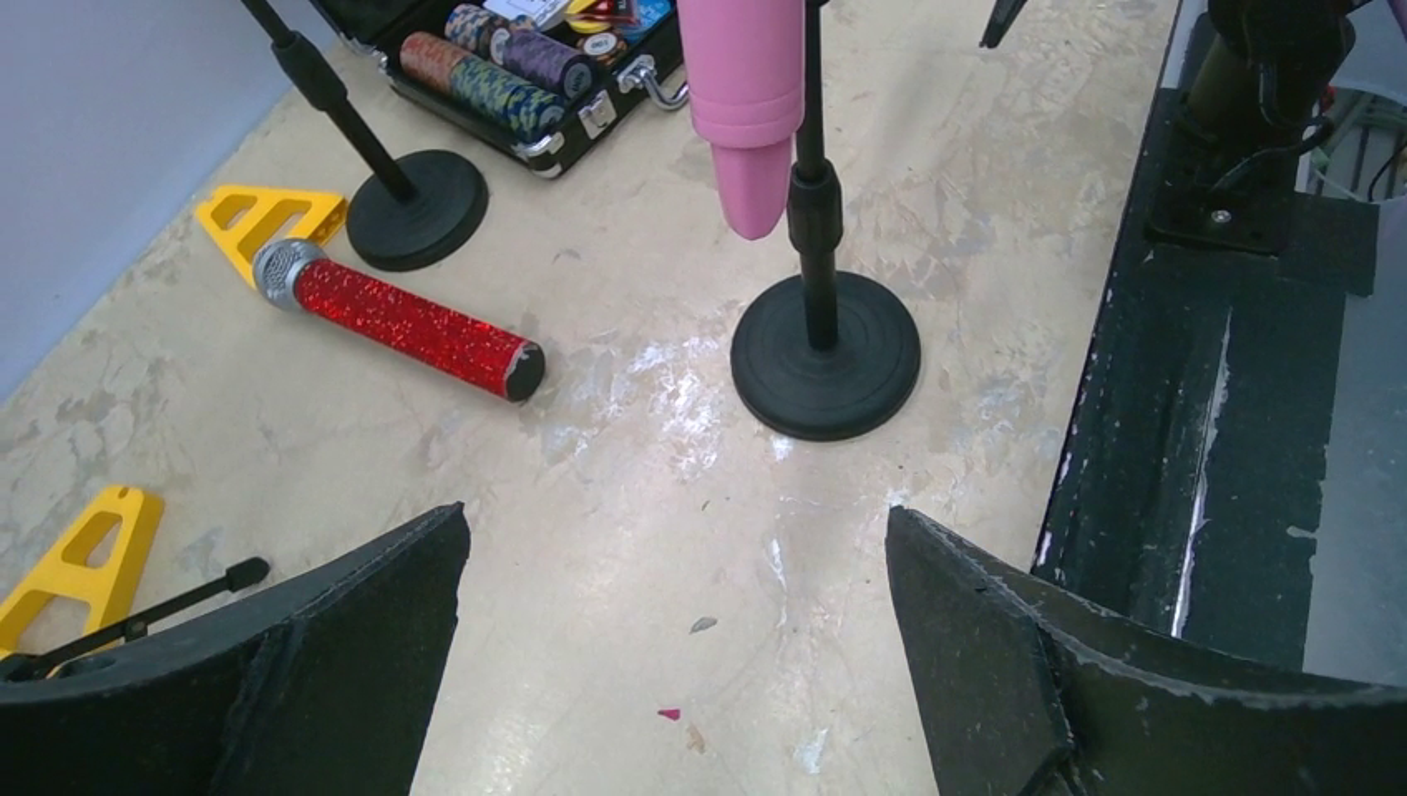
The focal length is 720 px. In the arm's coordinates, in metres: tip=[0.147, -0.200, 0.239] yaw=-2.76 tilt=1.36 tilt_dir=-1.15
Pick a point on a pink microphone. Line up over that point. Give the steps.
Pink microphone: pixel (745, 50)
Spot straight below the gripper: (788, 680)
Gap right in the image ≈ 0.021 m (as if seen from straight overhead; perspective puts the point's pixel left of the landing spot)
Gap up in the image ≈ 0.113 m
Image right, in the arm's axes = (cos(yaw), sin(yaw)) = (cos(-2.76), sin(-2.76)) = (-0.928, -0.372)
Image up, in the arm's axes = (-sin(yaw), cos(yaw)) = (0.372, -0.928)
Move = gap right * image right + gap up * image up = 0.021 * (-0.928, -0.372) + 0.113 * (0.372, -0.928) = (0.023, -0.113) m
Target = tip + move = (0.147, -0.200) + (0.023, -0.113) = (0.170, -0.313) m
Distance to move = sqrt(0.023^2 + (-0.113)^2) = 0.115 m
Already lined up (within 0.02 m)? 0.115 >= 0.02, so no
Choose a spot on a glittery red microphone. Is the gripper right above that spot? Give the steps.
Glittery red microphone: pixel (306, 282)
Spot straight below the gripper: (788, 680)
Gap right in the image ≈ -0.305 m
Gap up in the image ≈ 0.253 m
Image right, in the arm's axes = (cos(yaw), sin(yaw)) = (cos(-2.76), sin(-2.76)) = (-0.928, -0.372)
Image up, in the arm's axes = (-sin(yaw), cos(yaw)) = (0.372, -0.928)
Move = gap right * image right + gap up * image up = -0.305 * (-0.928, -0.372) + 0.253 * (0.372, -0.928) = (0.377, -0.121) m
Target = tip + move = (0.147, -0.200) + (0.377, -0.121) = (0.524, -0.321) m
Distance to move = sqrt(0.377^2 + (-0.121)^2) = 0.396 m
Lined up (within 0.02 m)? 0.396 >= 0.02, so no
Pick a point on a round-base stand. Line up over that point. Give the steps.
Round-base stand: pixel (828, 393)
Spot straight below the gripper: (788, 680)
Gap right in the image ≈ 0.032 m
Gap up in the image ≈ 0.149 m
Image right, in the arm's axes = (cos(yaw), sin(yaw)) = (cos(-2.76), sin(-2.76)) = (-0.928, -0.372)
Image up, in the arm's axes = (-sin(yaw), cos(yaw)) = (0.372, -0.928)
Move = gap right * image right + gap up * image up = 0.032 * (-0.928, -0.372) + 0.149 * (0.372, -0.928) = (0.026, -0.150) m
Target = tip + move = (0.147, -0.200) + (0.026, -0.150) = (0.173, -0.350) m
Distance to move = sqrt(0.026^2 + (-0.150)^2) = 0.152 m
Already lined up (within 0.02 m)? 0.152 >= 0.02, so no
